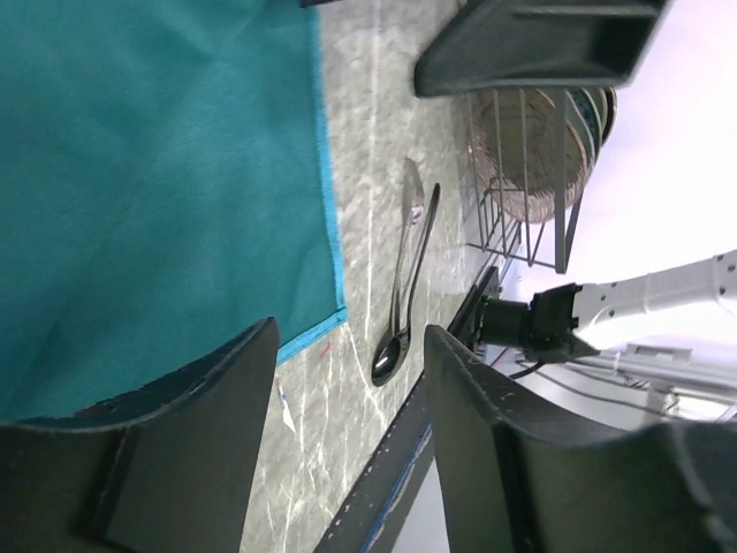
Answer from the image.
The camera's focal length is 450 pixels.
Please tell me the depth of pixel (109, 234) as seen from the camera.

0.165 meters

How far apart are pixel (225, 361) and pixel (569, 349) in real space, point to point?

0.502 meters

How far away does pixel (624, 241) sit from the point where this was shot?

0.762 meters

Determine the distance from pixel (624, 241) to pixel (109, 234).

0.802 meters

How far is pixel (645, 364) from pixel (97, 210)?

0.951 meters

